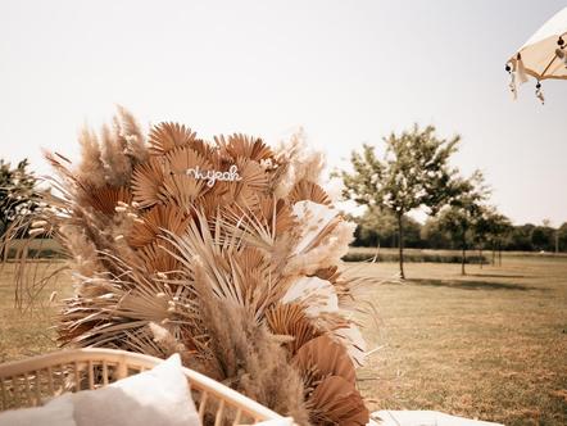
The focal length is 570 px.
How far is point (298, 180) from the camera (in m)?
3.06
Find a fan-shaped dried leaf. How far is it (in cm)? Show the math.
Position in the image: (325, 359)
Edge pixels: (298, 352), (355, 372)
Span in the image = √((355 - 298)² + (372 - 352)²) = 60 px
Actual span ≈ 28.8 cm
Distance = focal length · actual span / span in the image = 570 · 28.8 / 60 = 273.6 cm
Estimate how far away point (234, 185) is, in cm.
296.6
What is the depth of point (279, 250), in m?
2.80
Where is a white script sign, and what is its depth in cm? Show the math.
Position in the image: (214, 175)
Edge pixels: (186, 173), (241, 177)
Span in the image = √((241 - 186)² + (177 - 173)²) = 55 px
Actual span ≈ 28.8 cm
Distance = focal length · actual span / span in the image = 570 · 28.8 / 55 = 298.5 cm
